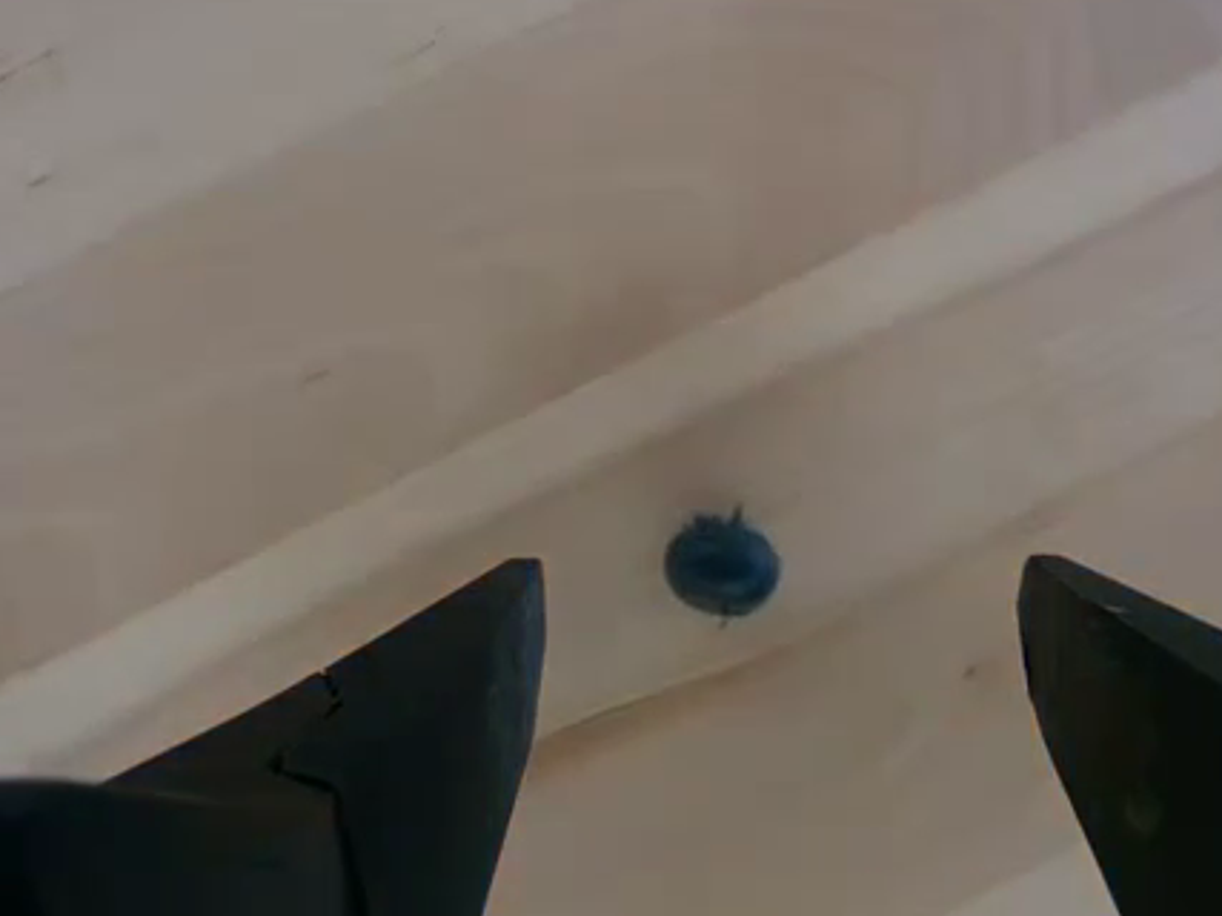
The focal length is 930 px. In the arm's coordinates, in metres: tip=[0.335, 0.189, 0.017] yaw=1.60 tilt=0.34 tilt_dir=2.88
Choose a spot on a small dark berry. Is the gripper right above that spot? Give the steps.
Small dark berry: pixel (722, 565)
Going straight down, the gripper lands at: (726, 564)
Error right in the image: about -0.001 m
Error up in the image: about 0.000 m
Image right, in the arm's axes = (cos(yaw), sin(yaw)) = (cos(1.60), sin(1.60)) = (-0.029, 1.000)
Image up, in the arm's axes = (-sin(yaw), cos(yaw)) = (-1.000, -0.029)
Move = error right * image right + error up * image up = -0.001 * (-0.029, 1.000) + 0.000 * (-1.000, -0.029) = (0.000, -0.001) m
Goal = tip + move = (0.335, 0.189) + (0.000, -0.001) = (0.335, 0.188) m
Distance to move = sqrt(0.000^2 + (-0.001)^2) = 0.001 m
Lined up (within 0.02 m)? 0.001 < 0.02, so yes
